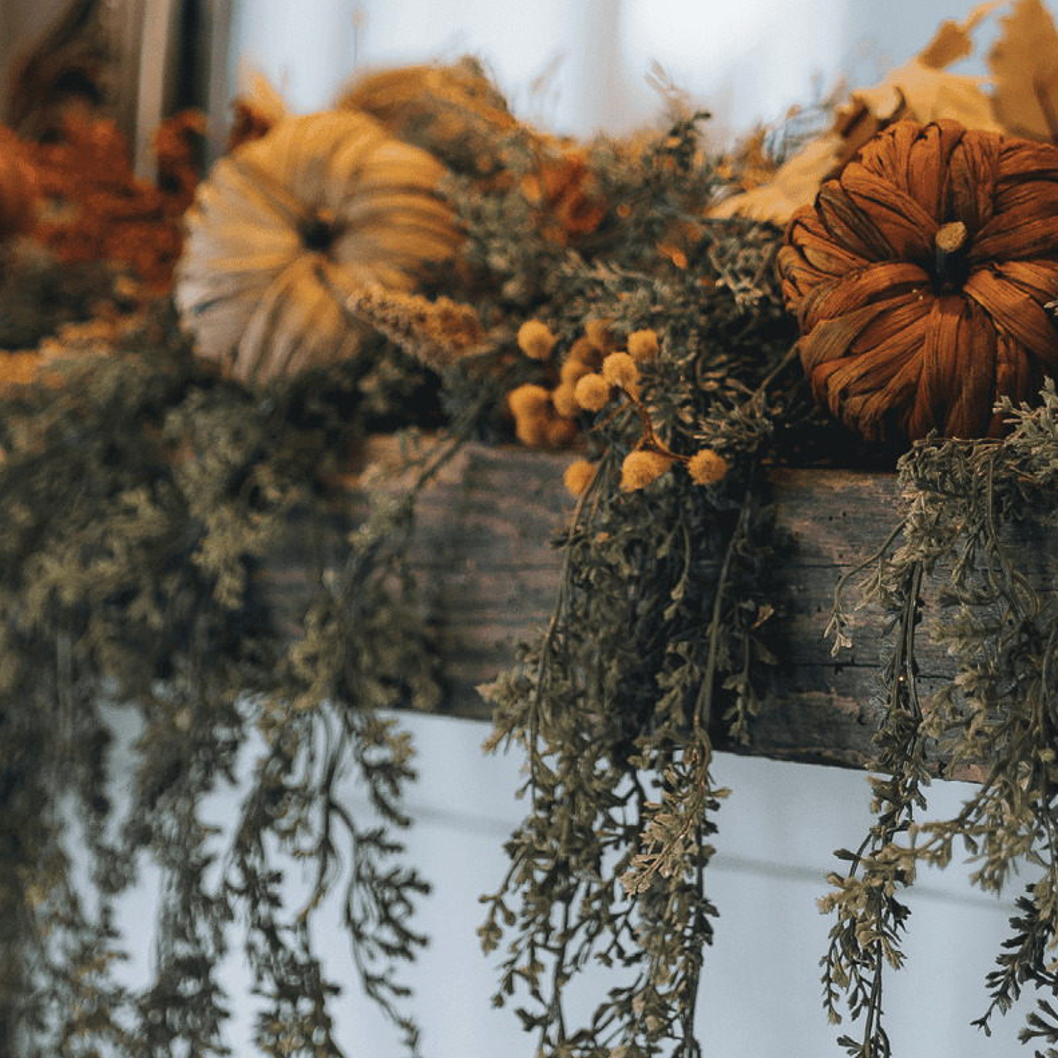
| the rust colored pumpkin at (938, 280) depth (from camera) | 22.2 inches |
